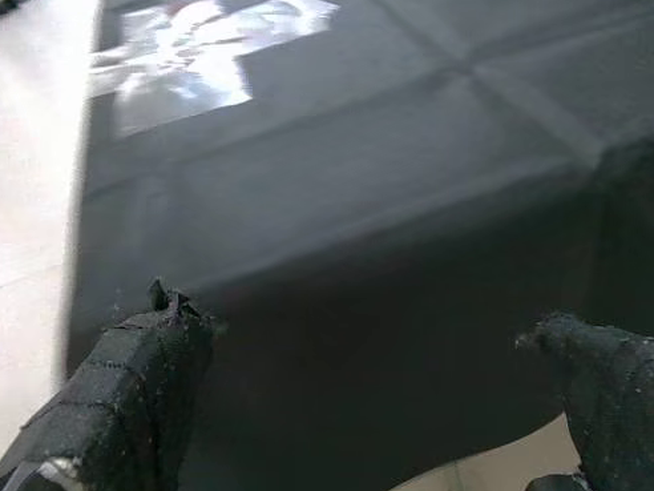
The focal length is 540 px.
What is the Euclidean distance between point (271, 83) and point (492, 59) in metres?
0.096
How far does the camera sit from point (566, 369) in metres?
0.095
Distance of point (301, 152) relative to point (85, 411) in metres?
0.150
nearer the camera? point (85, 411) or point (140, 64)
point (85, 411)
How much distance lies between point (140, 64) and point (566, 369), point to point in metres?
0.266
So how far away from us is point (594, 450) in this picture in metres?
0.085
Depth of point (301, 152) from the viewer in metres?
0.204
